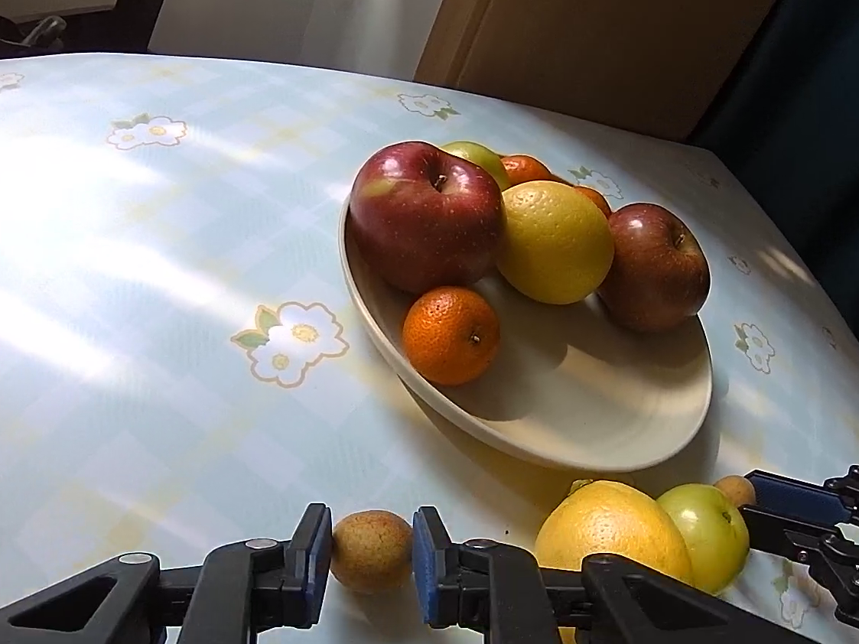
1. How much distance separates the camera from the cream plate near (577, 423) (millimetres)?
Roughly 242 mm from the viewpoint.
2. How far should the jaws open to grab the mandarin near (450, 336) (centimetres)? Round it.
Close to 4 cm.
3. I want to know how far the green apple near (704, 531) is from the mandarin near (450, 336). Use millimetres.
Roughly 123 mm in a straight line.
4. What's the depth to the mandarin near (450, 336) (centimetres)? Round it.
The camera is 21 cm from the mandarin near (450, 336).
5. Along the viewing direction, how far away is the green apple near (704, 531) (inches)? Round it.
It's roughly 7 in from the lens.
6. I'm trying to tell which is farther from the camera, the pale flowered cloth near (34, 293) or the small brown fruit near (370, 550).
That would be the pale flowered cloth.
